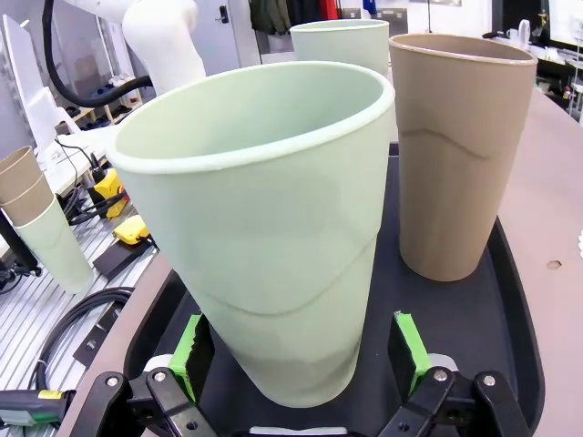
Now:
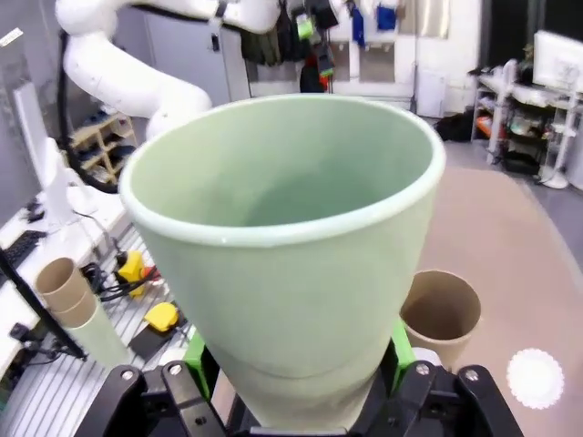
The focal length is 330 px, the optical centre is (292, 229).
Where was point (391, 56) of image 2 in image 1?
[404, 22]
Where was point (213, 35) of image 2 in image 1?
[221, 6]
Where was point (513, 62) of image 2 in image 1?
[527, 21]
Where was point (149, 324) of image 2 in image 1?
[119, 239]
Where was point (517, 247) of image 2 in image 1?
[554, 132]
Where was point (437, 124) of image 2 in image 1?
hidden
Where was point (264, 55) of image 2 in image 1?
[274, 24]
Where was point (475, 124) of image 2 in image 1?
hidden
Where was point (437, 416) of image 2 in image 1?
on the gripper
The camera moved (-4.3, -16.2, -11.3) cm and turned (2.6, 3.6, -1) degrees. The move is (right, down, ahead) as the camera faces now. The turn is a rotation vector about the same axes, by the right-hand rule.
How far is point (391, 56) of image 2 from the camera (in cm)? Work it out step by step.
Match in image 1: (404, 22)
Lens distortion: too large to triangulate
Estimated depth ≈ 335.0 cm
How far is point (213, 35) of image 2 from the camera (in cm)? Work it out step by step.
Match in image 1: (221, 6)
Lens distortion: too large to triangulate
Estimated depth ≈ 311.0 cm
